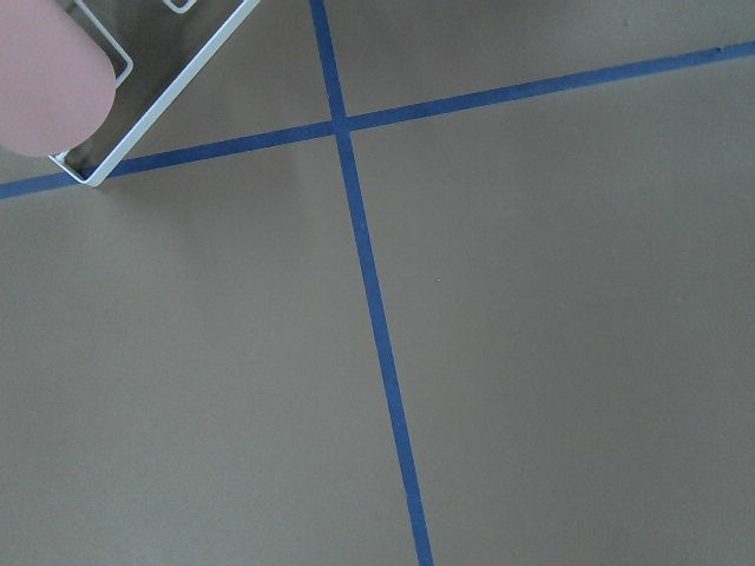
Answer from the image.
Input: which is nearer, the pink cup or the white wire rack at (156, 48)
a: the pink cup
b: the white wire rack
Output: a
